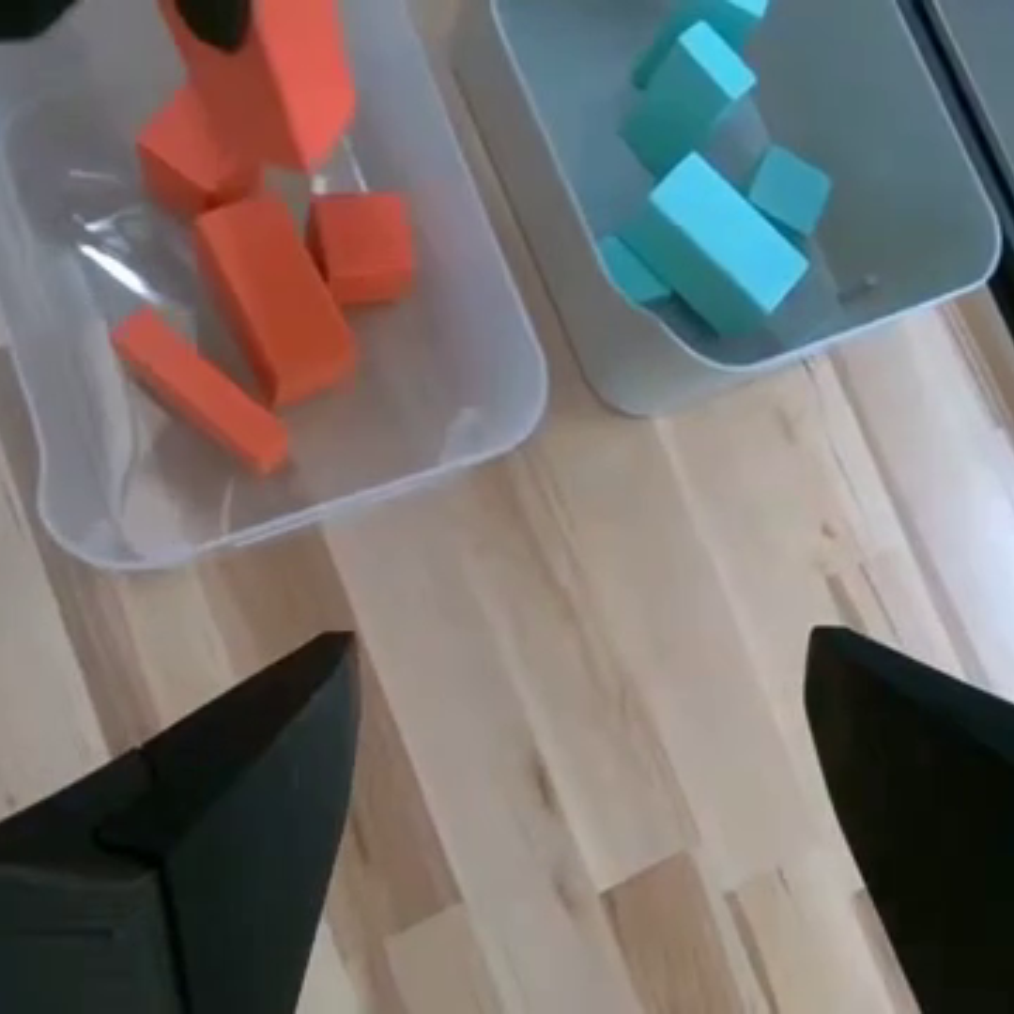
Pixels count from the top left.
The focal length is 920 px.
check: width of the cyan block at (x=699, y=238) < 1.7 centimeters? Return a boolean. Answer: False
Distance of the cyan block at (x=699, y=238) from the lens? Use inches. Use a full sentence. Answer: The range from the camera to the cyan block at (x=699, y=238) is 12.8 inches.
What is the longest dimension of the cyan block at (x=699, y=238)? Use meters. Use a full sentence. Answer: Physically, the cyan block at (x=699, y=238) is about 0.060 meters in length.
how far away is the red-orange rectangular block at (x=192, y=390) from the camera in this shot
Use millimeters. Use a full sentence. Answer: From the lens, the red-orange rectangular block at (x=192, y=390) is about 286 millimeters away.
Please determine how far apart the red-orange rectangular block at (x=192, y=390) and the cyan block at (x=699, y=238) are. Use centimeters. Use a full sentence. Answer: The distance separating the red-orange rectangular block at (x=192, y=390) and the cyan block at (x=699, y=238) is roughly 18.2 centimeters.
